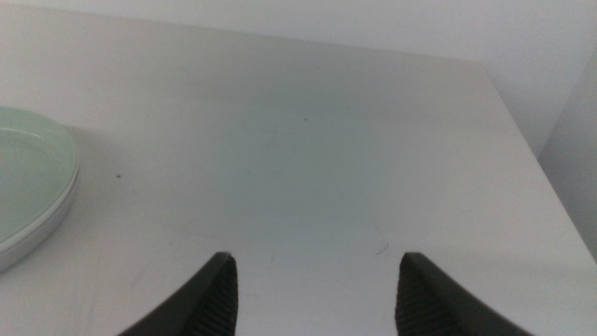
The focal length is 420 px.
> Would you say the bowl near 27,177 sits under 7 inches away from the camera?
No.
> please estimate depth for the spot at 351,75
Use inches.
20.7
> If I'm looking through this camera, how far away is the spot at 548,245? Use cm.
31.0
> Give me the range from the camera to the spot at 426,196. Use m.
0.346
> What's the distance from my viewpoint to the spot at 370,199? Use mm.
338
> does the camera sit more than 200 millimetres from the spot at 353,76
Yes.
